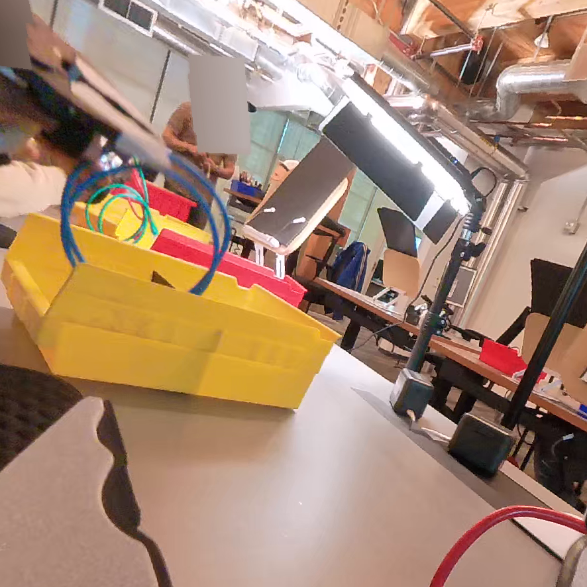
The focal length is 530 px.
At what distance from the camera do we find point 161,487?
35.6cm

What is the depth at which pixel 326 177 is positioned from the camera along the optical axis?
1.40 m

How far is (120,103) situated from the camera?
1.640 feet

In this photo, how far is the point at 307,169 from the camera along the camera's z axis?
59.32 inches

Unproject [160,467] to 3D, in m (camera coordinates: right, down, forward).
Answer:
(-0.094, 0.130, 0.381)

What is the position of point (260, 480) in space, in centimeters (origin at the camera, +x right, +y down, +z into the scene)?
(-2.5, 15.4, 41.4)

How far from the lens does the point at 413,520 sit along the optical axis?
432 millimetres

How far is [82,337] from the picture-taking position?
470 mm

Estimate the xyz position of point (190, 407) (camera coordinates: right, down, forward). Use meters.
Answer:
(-0.097, 0.117, 0.522)

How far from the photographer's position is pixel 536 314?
2138mm

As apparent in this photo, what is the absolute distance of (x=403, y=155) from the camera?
968 mm

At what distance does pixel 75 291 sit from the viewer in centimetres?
45.4
